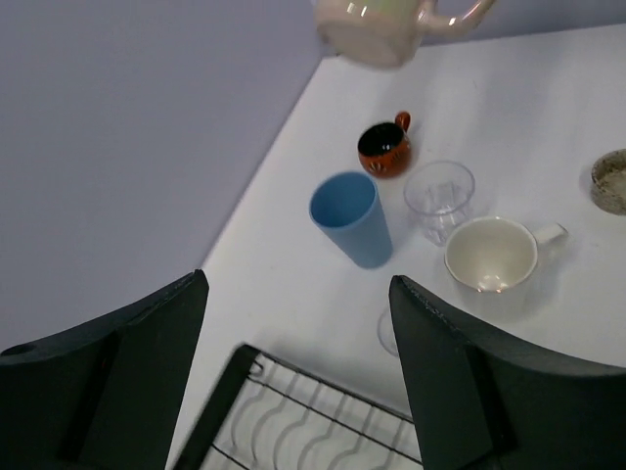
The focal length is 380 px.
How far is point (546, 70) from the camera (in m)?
0.598
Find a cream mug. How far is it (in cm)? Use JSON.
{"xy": [377, 33], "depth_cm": 27.4}
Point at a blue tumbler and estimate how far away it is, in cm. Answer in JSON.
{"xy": [346, 210], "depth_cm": 52.2}
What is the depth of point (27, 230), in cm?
45.4
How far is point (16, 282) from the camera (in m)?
0.453
